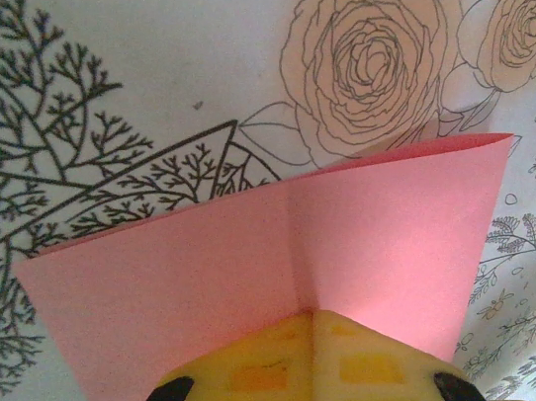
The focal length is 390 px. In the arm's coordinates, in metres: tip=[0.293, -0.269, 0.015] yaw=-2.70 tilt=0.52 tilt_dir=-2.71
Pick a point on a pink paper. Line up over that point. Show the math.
Pink paper: at (374, 239)
Going straight down, the gripper lands at: (312, 330)
Offset right in the image: about 0.016 m
Offset up in the image: about 0.022 m
Image right, in the arm's axes = (cos(yaw), sin(yaw)) = (cos(-2.70), sin(-2.70)) = (-0.904, -0.427)
Image up, in the arm's axes = (-sin(yaw), cos(yaw)) = (0.427, -0.904)
Move = offset right * image right + offset up * image up = 0.016 * (-0.904, -0.427) + 0.022 * (0.427, -0.904) = (-0.005, -0.027) m
Goal = tip + move = (0.293, -0.269) + (-0.005, -0.027) = (0.288, -0.296) m
Length of the move = sqrt((-0.005)^2 + (-0.027)^2) = 0.027 m
Lined up already (within 0.02 m)? 0.027 >= 0.02, so no
